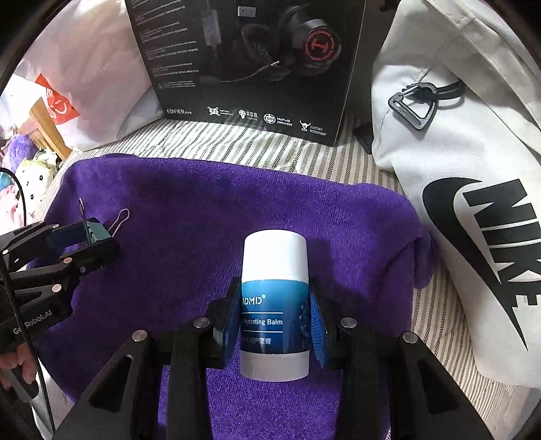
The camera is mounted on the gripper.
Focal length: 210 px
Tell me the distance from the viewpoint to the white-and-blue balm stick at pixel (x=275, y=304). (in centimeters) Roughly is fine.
9cm
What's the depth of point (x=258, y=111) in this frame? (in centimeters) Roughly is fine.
17cm
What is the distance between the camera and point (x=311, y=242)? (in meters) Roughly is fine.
0.13m
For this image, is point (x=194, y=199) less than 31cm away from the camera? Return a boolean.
true
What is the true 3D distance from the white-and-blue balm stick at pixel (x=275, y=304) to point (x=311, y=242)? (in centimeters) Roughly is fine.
6cm
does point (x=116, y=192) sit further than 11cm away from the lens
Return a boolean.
true
